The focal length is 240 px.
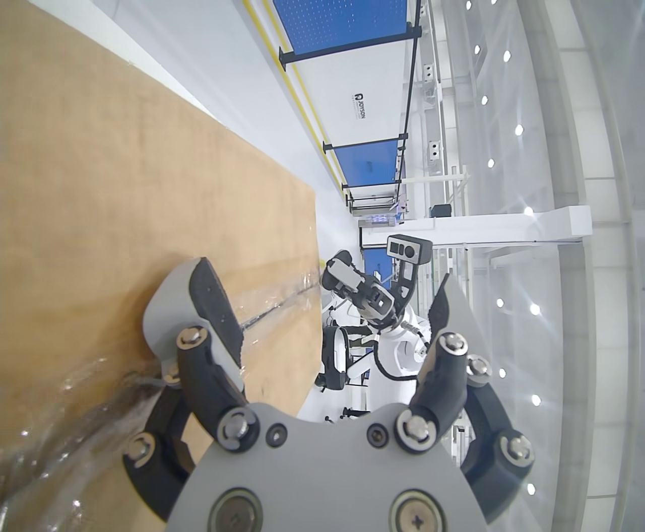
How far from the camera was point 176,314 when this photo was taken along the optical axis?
82mm

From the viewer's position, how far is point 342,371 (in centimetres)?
287.5

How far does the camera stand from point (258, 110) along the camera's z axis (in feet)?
5.392

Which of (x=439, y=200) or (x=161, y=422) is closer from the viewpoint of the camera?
(x=161, y=422)

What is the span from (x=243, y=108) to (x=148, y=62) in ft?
4.873

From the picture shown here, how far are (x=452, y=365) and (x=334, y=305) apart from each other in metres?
3.405

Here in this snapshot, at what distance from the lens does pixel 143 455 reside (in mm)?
63

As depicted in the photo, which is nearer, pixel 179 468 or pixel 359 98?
pixel 179 468

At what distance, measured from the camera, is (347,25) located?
5.647ft

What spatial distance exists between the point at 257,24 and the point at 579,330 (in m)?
6.649

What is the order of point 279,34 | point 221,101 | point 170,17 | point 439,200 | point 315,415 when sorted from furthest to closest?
point 439,200 → point 315,415 → point 279,34 → point 221,101 → point 170,17

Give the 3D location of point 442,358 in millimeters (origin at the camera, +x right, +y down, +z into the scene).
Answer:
(36, 29, 75)

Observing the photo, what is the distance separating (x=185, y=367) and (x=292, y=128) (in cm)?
258.2

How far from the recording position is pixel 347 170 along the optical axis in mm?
3949

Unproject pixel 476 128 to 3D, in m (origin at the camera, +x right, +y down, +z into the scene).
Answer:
(3.883, -3.615, 6.099)

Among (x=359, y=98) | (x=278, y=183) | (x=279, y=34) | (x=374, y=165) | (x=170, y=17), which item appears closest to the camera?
(x=278, y=183)

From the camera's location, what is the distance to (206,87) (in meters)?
1.159

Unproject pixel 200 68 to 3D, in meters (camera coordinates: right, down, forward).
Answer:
(-0.622, -0.958, 1.106)

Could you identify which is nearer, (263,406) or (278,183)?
(263,406)

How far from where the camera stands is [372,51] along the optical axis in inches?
76.03

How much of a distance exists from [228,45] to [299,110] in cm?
119.9

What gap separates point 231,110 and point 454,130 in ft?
22.230

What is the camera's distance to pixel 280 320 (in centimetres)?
20.7
